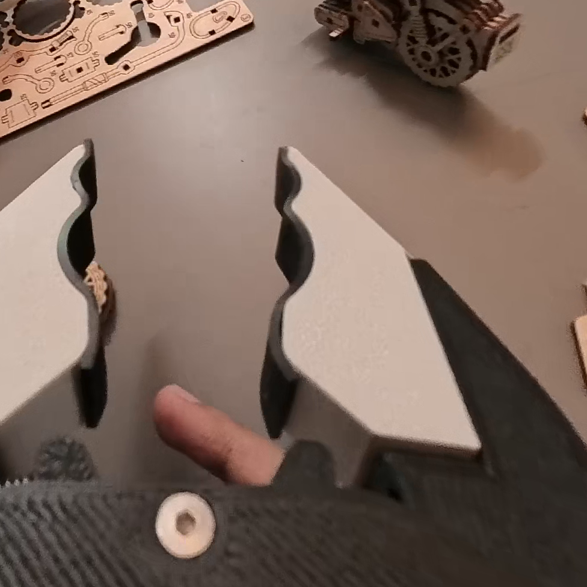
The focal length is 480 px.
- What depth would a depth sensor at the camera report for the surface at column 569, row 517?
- 69 mm
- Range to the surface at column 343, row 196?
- 111 mm
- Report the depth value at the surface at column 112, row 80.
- 212 mm
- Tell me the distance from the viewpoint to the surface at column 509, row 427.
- 76 mm
